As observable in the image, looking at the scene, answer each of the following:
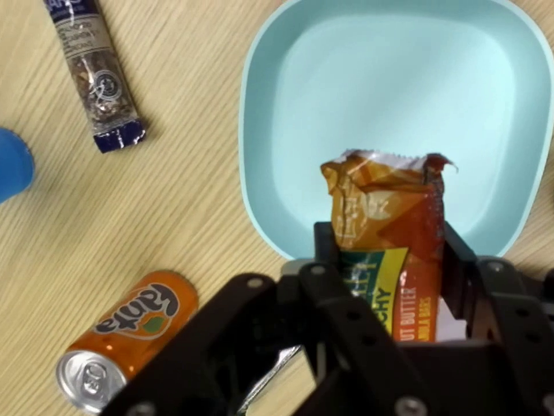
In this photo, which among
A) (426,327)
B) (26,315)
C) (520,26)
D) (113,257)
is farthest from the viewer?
(26,315)

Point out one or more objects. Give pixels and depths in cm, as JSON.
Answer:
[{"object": "turquoise dish", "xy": [393, 81], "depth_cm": 27.6}, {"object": "bar", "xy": [386, 197], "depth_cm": 13.9}]

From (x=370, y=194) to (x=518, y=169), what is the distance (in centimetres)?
18.0

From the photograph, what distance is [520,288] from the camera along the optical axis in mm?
113

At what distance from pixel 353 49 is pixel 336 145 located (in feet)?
0.214

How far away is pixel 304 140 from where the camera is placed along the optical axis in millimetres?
304

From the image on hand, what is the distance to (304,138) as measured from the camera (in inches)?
11.98

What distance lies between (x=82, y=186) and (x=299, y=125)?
19.3 centimetres

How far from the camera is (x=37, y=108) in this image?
35.5 centimetres

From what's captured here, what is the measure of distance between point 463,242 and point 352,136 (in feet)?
0.538

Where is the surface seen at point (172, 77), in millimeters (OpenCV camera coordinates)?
(-76, -96, 316)

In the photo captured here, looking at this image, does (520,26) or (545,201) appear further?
(545,201)

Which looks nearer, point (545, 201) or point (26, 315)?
point (545, 201)

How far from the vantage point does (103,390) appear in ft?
0.916

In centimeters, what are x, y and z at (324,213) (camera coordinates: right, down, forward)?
(3.6, 0.4, 31.8)

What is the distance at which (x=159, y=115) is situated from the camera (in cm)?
32.8

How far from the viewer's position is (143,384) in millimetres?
87

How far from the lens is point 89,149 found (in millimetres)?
353
